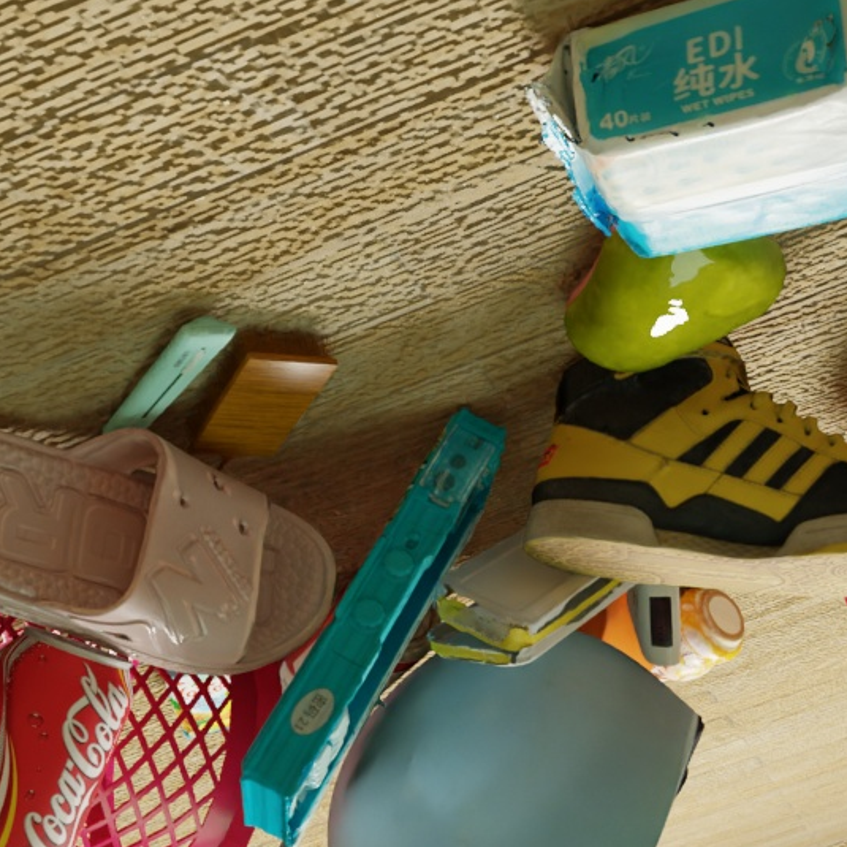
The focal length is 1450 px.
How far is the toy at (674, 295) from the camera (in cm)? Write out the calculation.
Opposite edges: (568, 299), (773, 303)
Actual span: about 9.2 cm
Apparent span = sqrt((773 - 568)^2 + (303 - 299)^2) = 205 px
Distance from the camera = focal length * actual span / apparent span = 1450 * 9.2 / 205 = 65.1 cm
